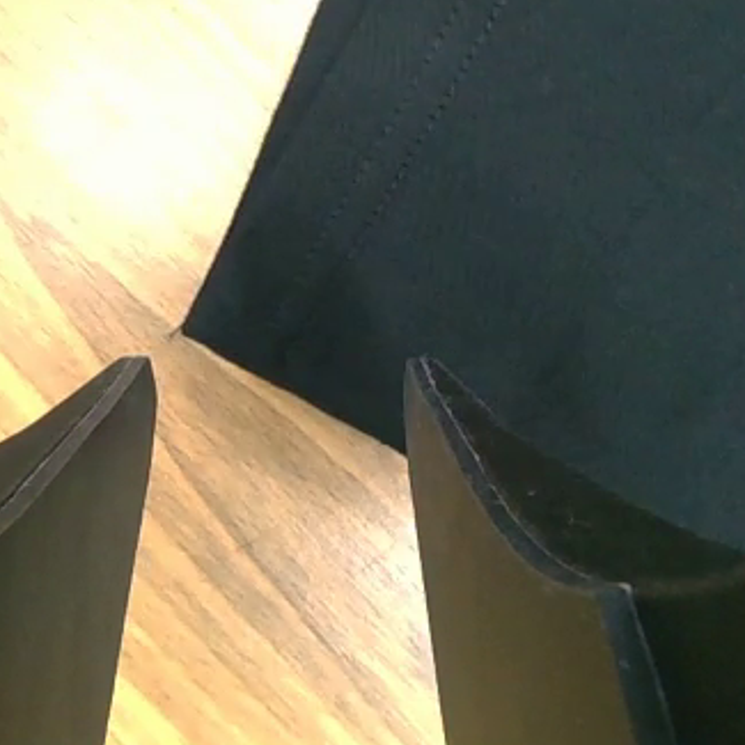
> What is the lateral distance, with direction, from the gripper tips to the black cloth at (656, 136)? Answer in a sentence.
Centering the tool tip on the black cloth calls for a sideways translation of 7.0 centimetres to the right.
> What's the range from the camera to the black cloth? Answer in a sentence.
Measured from the camera, the black cloth is 16.5 centimetres away.
